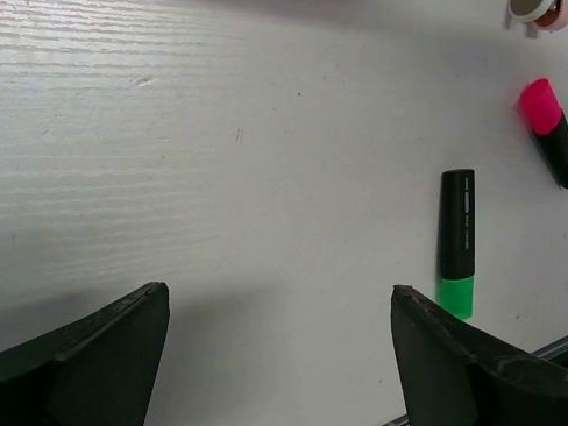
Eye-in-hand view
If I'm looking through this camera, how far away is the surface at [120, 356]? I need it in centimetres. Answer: About 10.9 cm.
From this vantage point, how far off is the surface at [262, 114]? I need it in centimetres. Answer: About 22.8 cm.
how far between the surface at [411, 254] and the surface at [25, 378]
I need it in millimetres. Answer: About 259 mm.
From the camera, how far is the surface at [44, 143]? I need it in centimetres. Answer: About 18.0 cm.
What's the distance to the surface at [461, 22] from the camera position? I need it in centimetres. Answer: About 29.0 cm.
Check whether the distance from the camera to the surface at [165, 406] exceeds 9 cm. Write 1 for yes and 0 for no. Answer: 1
